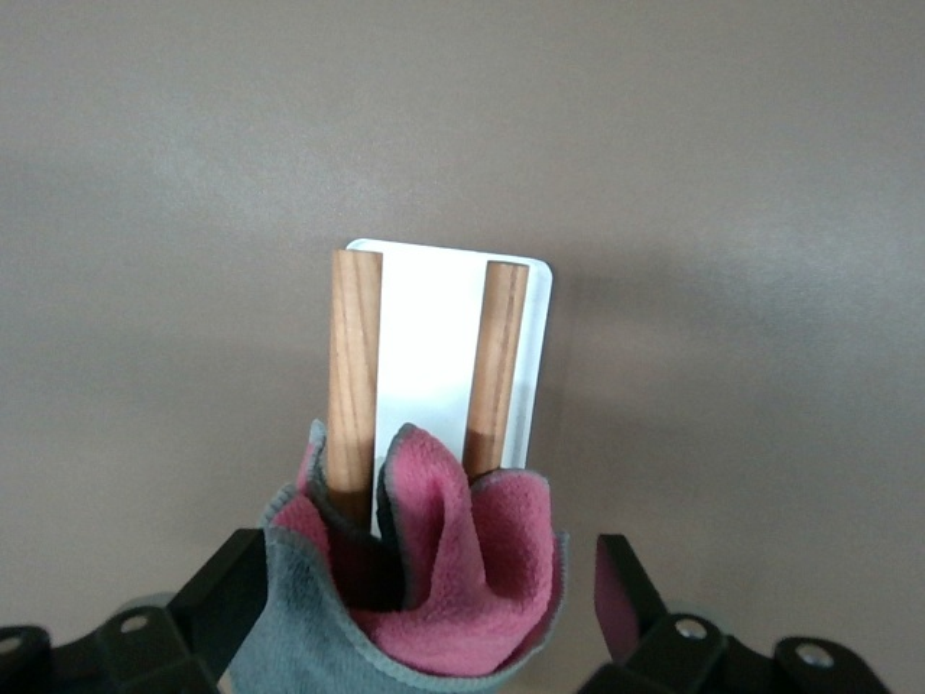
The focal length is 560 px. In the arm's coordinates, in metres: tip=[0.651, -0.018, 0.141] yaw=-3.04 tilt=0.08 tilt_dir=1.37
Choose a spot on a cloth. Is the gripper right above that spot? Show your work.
Cloth: pixel (432, 577)
Going straight down, the gripper lands at: (431, 565)
Gap right in the picture: about 0.001 m
Gap up in the picture: about 0.002 m
Picture right, in the arm's axes = (cos(yaw), sin(yaw)) = (cos(-3.04), sin(-3.04)) = (-0.995, -0.101)
Picture up, in the arm's axes = (-sin(yaw), cos(yaw)) = (0.101, -0.995)
Move = gap right * picture right + gap up * picture up = 0.001 * (-0.995, -0.101) + 0.002 * (0.101, -0.995) = (-0.001, -0.002) m
Target = tip + move = (0.651, -0.018) + (-0.001, -0.002) = (0.650, -0.020) m
Length of the move = sqrt((-0.001)^2 + (-0.002)^2) = 0.002 m
Lined up (within 0.02 m)? 0.002 < 0.02, so yes
